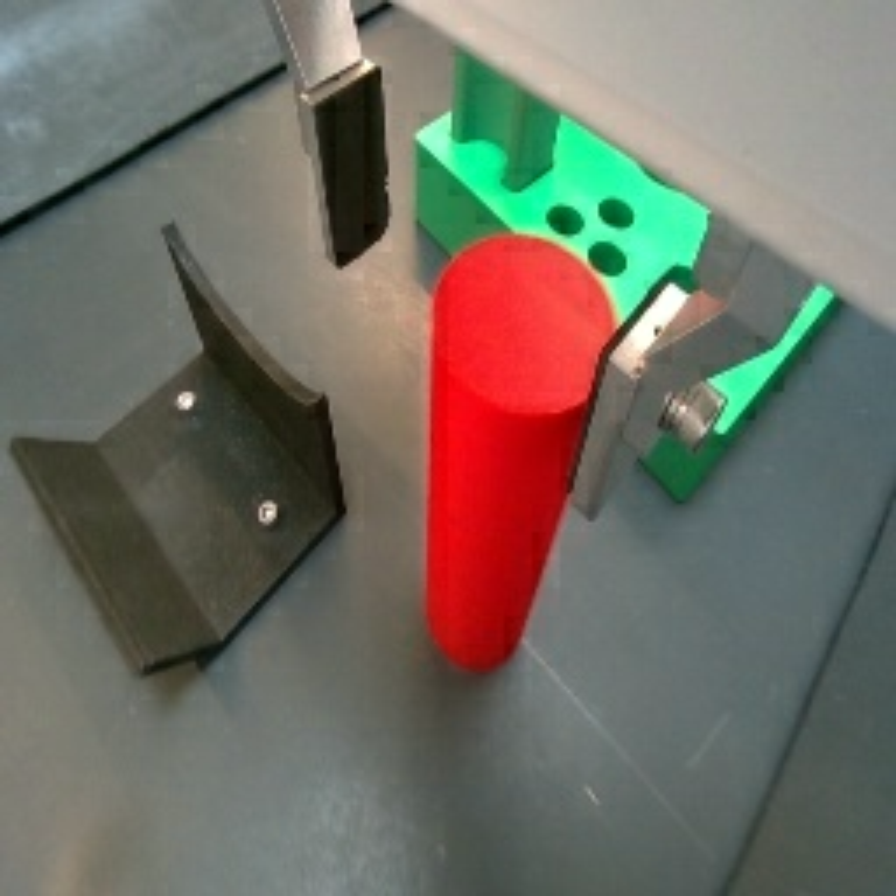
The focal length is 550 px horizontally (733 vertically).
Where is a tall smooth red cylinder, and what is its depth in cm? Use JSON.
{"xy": [519, 327], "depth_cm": 14.1}
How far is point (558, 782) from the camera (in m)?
0.23
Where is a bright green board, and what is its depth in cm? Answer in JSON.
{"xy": [600, 204], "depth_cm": 32.5}
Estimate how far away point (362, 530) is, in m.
0.28
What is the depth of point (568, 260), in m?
0.15
